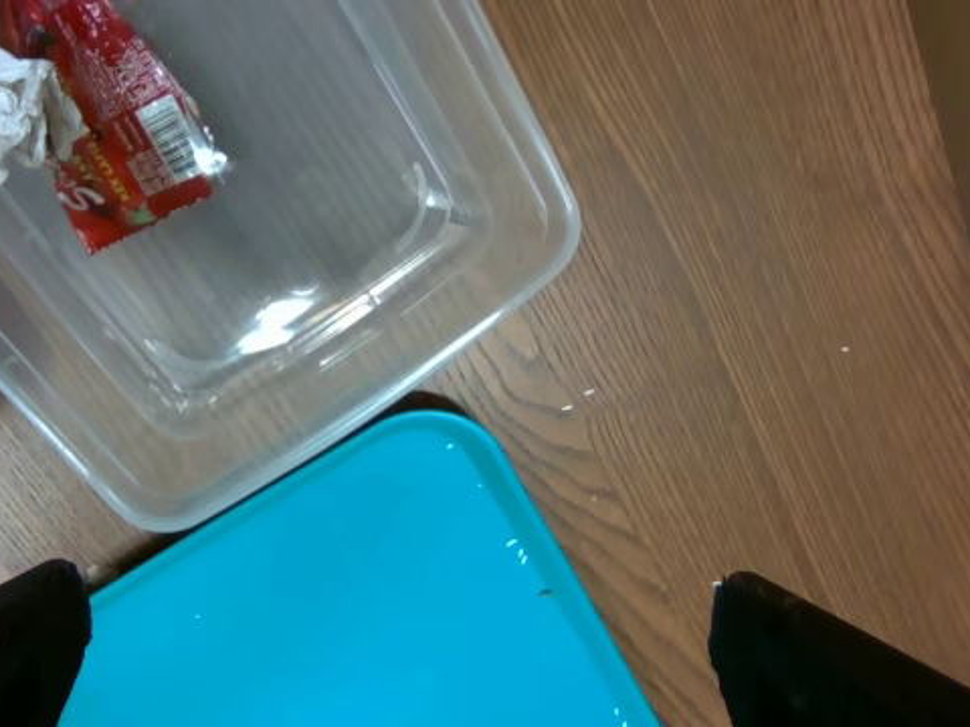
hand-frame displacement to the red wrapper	Left 0.105 m, up 0.028 m, forward 0.197 m.
